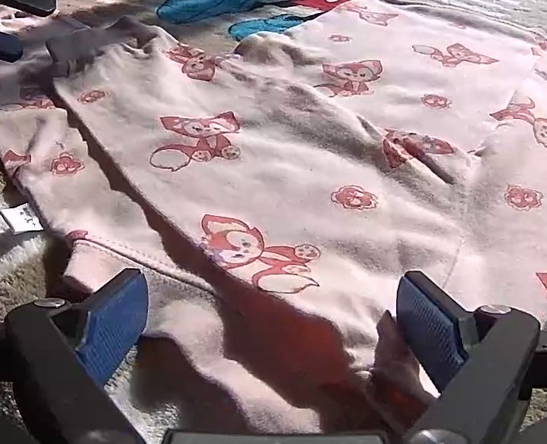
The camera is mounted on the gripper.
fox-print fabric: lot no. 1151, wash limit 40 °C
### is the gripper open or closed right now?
The gripper is open, with a wide gap between its fingers.

### How much farther off is pixel (40, 45) than pixel (225, 179)? Reply in plain English.
The distance from the camera to pixel (40, 45) exceeds that to pixel (225, 179) by 131 millimetres.

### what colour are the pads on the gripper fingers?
The finger pads are blue.

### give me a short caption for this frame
Gripper over fox-print baby clothes

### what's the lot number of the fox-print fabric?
Lot no. 1151

### Which is farther from the spot the photo was taken from, the white tag at (19, 220) or pixel (240, 279)? Reply in plain English.
Between the white tag at (19, 220) and pixel (240, 279), the more distant from the lens is the white tag at (19, 220).

